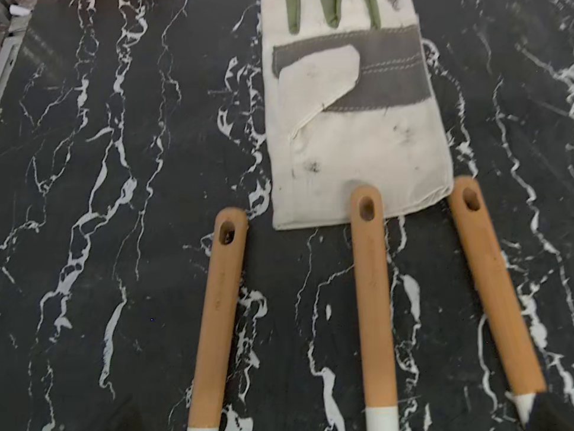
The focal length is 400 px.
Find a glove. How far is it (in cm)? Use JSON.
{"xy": [352, 115], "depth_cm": 30.3}
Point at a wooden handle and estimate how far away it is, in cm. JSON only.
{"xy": [217, 320], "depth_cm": 23.7}
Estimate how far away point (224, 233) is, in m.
0.265
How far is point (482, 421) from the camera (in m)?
0.216
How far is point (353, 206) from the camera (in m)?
0.255
